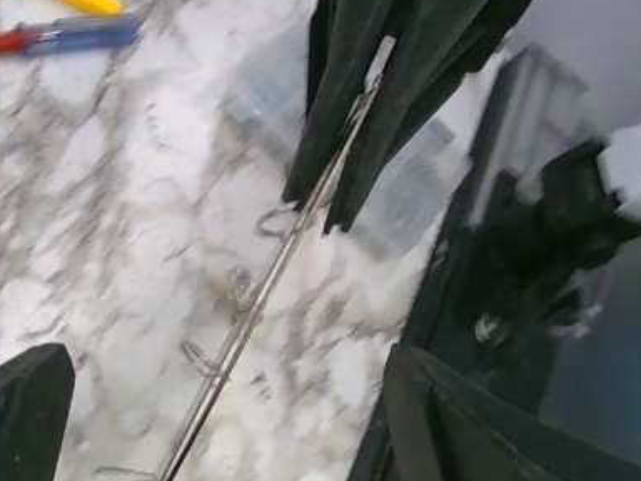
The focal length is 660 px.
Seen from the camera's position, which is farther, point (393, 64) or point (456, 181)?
point (456, 181)

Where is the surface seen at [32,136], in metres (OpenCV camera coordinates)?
(-0.206, -0.075, 0.455)

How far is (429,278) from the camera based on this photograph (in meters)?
0.596

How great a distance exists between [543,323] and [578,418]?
92 mm

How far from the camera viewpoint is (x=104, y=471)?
1.274 ft

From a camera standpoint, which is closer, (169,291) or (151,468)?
(151,468)

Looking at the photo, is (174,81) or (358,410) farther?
(174,81)

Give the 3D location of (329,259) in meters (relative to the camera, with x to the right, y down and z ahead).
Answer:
(0.007, 0.016, 0.546)

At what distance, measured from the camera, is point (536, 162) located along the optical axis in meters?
0.739

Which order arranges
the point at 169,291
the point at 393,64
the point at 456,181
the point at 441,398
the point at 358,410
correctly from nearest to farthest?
1. the point at 441,398
2. the point at 393,64
3. the point at 169,291
4. the point at 358,410
5. the point at 456,181

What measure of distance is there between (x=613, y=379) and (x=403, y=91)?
0.575m

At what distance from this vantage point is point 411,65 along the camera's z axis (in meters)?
0.179

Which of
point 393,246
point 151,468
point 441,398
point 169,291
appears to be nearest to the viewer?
point 441,398

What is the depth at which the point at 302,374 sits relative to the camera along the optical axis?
1.604ft

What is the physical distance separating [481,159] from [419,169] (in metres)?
0.132

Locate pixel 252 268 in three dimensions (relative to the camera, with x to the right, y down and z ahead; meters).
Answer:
(-0.053, 0.022, 0.505)

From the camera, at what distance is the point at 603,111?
0.847m

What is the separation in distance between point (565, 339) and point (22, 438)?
61.0 centimetres

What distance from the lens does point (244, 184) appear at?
53.2 centimetres

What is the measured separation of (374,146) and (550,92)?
686 millimetres

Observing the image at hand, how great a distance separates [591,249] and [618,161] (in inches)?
2.82

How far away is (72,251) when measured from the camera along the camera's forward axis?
1.428 ft

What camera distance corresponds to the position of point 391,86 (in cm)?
18.0
